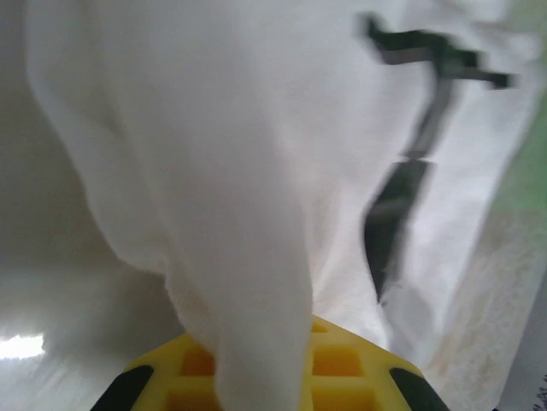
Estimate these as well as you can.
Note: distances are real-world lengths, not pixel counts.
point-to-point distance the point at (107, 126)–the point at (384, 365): 9.4 cm
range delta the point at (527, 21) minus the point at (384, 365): 19.5 cm
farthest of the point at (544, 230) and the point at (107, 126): the point at (544, 230)
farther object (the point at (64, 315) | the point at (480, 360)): the point at (480, 360)
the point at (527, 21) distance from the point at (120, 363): 35.4 cm
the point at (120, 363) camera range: 11.9 cm
